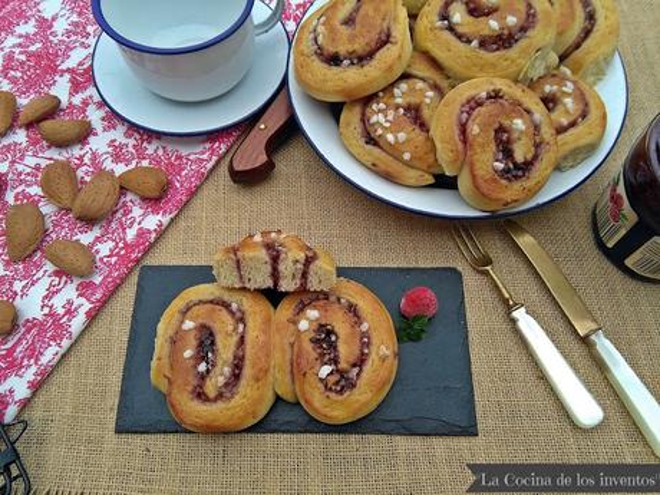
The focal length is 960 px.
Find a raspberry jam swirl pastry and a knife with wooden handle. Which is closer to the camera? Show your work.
Raspberry jam swirl pastry: at (215, 359), depth ~ 55.6 cm
Knife with wooden handle: at (260, 142), depth ~ 65.4 cm
Depths: 55.6 < 65.4
Closer: raspberry jam swirl pastry
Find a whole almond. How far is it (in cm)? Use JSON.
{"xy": [23, 230], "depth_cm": 62.1}
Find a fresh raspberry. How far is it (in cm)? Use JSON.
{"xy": [419, 303], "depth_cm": 58.9}
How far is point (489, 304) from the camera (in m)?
0.612
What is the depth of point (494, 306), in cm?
61.2
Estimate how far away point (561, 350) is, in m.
0.594
